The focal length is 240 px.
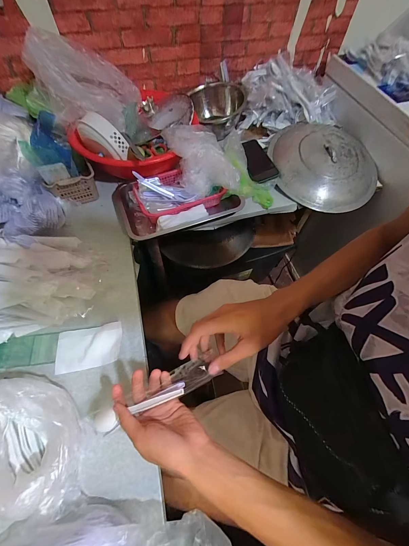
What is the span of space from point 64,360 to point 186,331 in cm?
24.6

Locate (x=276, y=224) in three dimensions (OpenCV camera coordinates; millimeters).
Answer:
(310, -210, 1040)

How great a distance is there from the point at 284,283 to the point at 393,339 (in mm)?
1125

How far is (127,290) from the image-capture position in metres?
0.543

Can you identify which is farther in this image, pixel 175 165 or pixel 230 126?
pixel 230 126

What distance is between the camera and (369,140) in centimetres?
82.5

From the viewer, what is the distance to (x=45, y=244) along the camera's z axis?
1.763 feet

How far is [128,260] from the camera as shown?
576mm

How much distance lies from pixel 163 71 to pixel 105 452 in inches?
38.70

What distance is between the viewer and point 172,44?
0.700 m

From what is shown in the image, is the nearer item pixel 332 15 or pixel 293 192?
pixel 293 192

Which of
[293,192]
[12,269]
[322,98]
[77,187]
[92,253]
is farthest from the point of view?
[322,98]

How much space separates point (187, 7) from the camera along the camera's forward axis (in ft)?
2.167

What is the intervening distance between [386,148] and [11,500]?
128.5cm

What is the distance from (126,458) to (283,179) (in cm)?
72.1

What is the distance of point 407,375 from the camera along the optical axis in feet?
0.767

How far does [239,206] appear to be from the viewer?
0.604 metres

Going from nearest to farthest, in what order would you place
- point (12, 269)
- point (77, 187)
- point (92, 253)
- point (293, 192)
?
1. point (12, 269)
2. point (92, 253)
3. point (77, 187)
4. point (293, 192)

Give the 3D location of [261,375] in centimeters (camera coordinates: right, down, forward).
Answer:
(9.8, 17.7, 41.6)

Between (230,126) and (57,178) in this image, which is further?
(230,126)

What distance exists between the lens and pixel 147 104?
26.10 inches

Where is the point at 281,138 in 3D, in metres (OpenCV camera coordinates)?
(0.232, -0.407, 0.732)

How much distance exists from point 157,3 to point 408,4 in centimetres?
84.1
